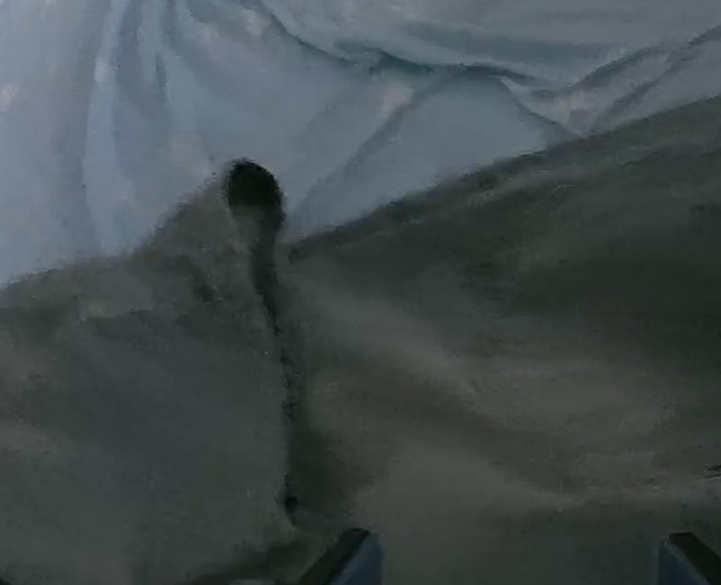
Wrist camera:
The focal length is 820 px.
Which of the spot at (680, 203) or the spot at (189, 165) is the shorter distance from the camera? The spot at (680, 203).
How distant is the spot at (680, 203) from the spot at (189, 165) (cm)? Roughly is fine. 35 cm.
How far back from the lens is the spot at (375, 392) (cm)? Roughly is fine. 38 cm.
hey which is further back, the spot at (490, 105) or the spot at (409, 531) The spot at (490, 105).
Find the distance between the spot at (514, 355) and the camera. I need it in cm. Roughly is fine. 36 cm.
Camera-to-spot at (603, 262) range (cm)? Roughly is fine. 34 cm.
Checking: how far is the spot at (409, 531) from the spot at (514, 355) (cm)? Roughly is fine. 9 cm.
